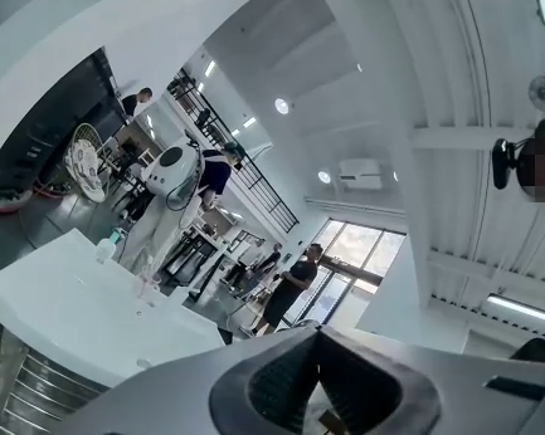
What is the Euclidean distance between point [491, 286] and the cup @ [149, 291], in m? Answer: It's about 3.85 metres.
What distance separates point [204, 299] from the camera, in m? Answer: That's 2.75 metres.
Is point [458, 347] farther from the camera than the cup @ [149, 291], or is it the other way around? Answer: Point [458, 347], I'd say.
